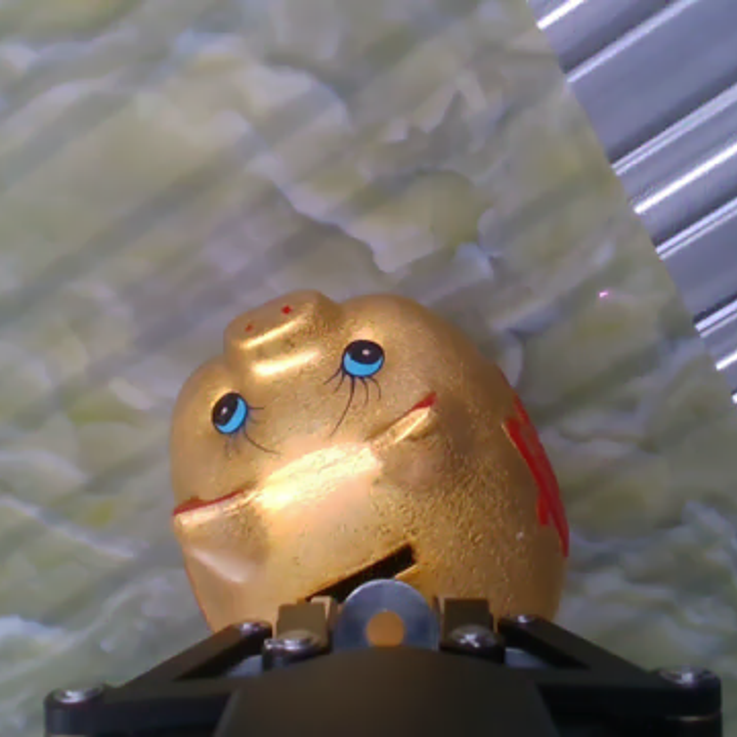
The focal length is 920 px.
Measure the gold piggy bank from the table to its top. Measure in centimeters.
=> 11.9 cm
